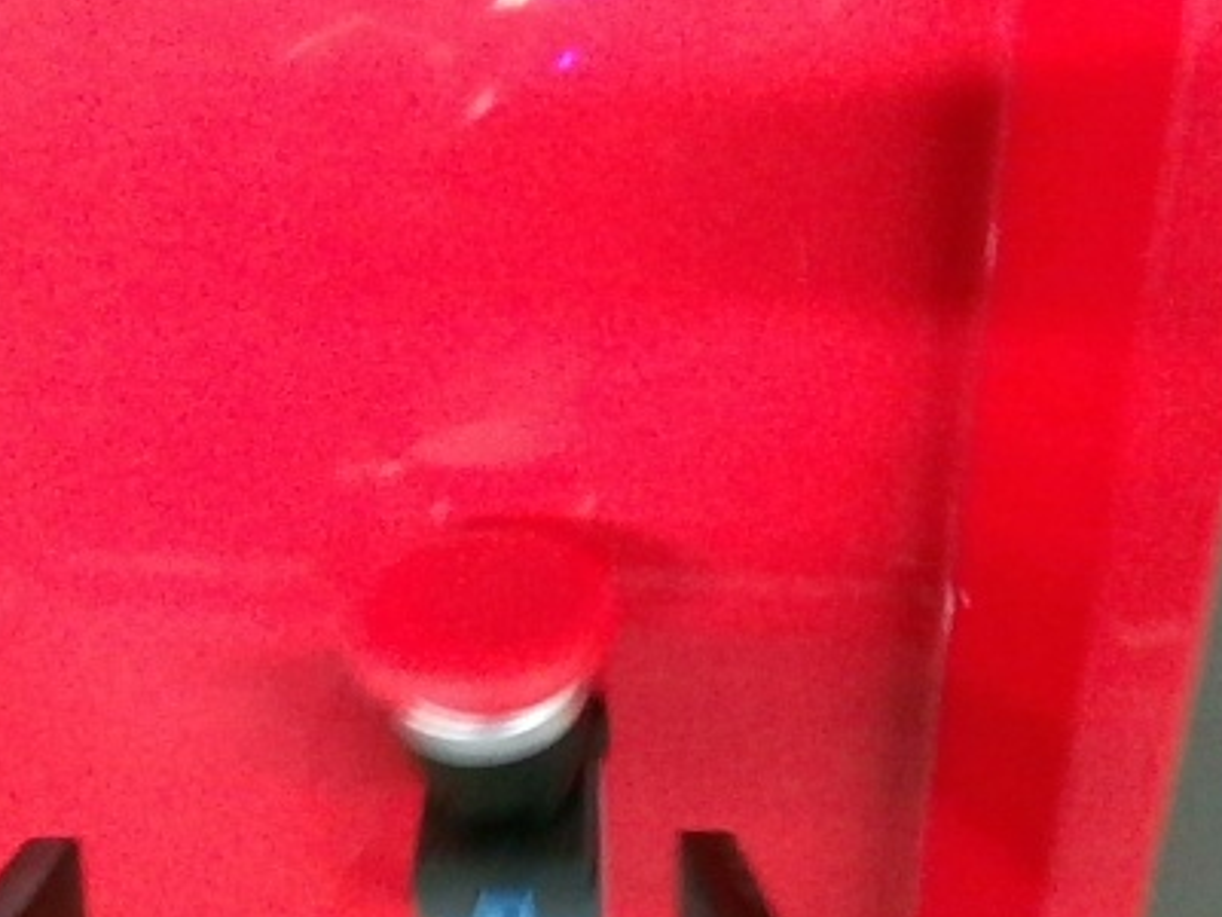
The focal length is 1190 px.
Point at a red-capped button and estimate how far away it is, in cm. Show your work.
Pixel: (487, 618)
Edges: (362, 622), (612, 622)
Apparent size = 612 - 362 = 250 px
Physical size ~ 3.6 cm
Depth = focal length * physical size / apparent size = 1190 * 3.6 / 250 = 17.1 cm
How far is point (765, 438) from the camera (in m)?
0.181
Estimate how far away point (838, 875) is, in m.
0.216
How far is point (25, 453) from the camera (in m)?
0.195
